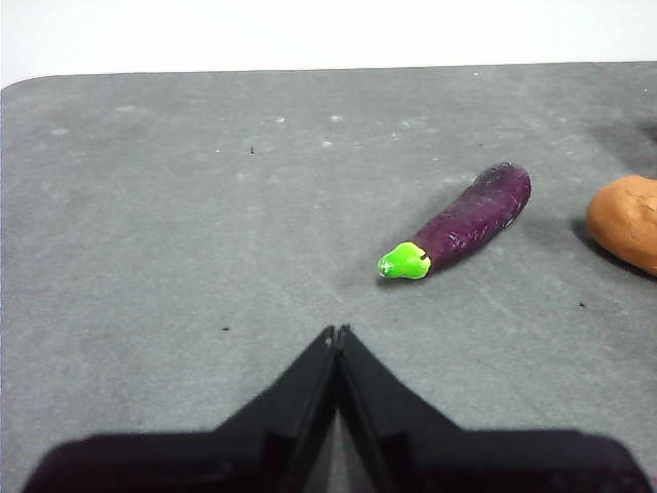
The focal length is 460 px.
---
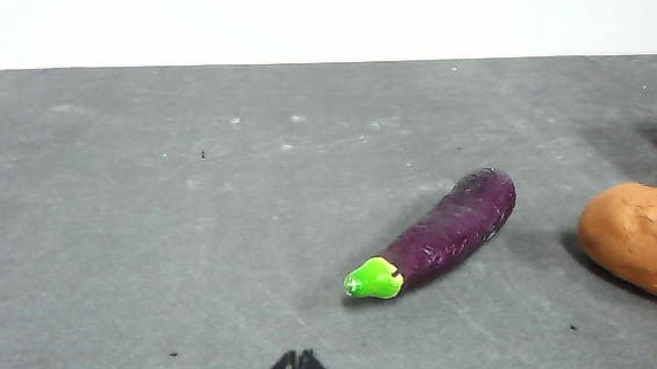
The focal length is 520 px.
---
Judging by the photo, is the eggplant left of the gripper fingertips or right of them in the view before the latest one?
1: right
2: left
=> 1
